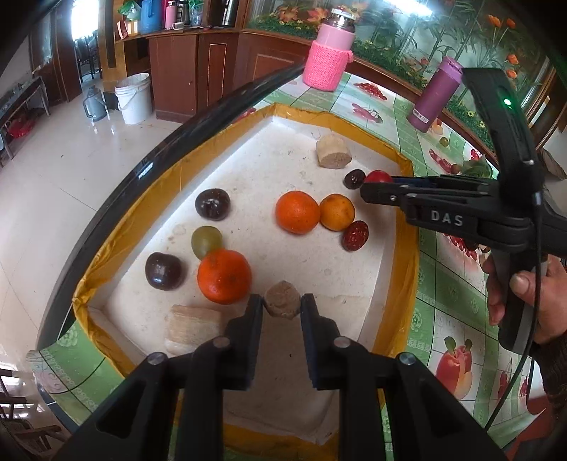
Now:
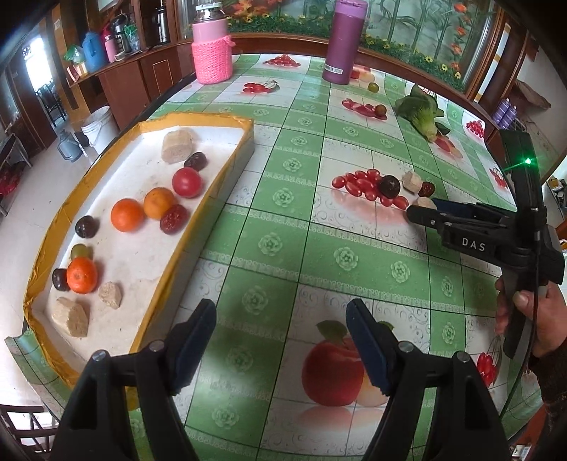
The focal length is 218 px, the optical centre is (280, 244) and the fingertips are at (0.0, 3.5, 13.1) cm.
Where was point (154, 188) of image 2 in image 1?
[339, 195]
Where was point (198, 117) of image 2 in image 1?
[354, 132]
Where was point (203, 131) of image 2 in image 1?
[355, 147]
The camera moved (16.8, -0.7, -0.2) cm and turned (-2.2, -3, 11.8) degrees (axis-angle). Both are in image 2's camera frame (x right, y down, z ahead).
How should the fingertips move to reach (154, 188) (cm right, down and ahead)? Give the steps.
In image 1: (339, 195)
Lens distortion: too large to triangulate
Depth by eye ≈ 17.7 cm
Right of the camera ≈ -11.9 cm
Down from the camera ≈ -5.2 cm
From the fingertips = (right, down, depth) − fingertips = (-11.9, -5.2, 17.7) − (0.0, 3.5, 13.1) = (-11.9, -8.7, 4.6) cm
Between the fingers? no
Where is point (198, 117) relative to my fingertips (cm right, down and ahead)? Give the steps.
In image 1: (354, 132)
Lens distortion: too large to triangulate
Depth by eye ≈ 21.2 cm
Right of the camera ≈ -9.6 cm
Down from the camera ≈ -14.8 cm
From the fingertips = (right, down, depth) − fingertips = (-9.6, -14.8, 21.2) − (0.0, 3.5, 13.1) = (-9.6, -18.3, 8.1) cm
Between the fingers? no
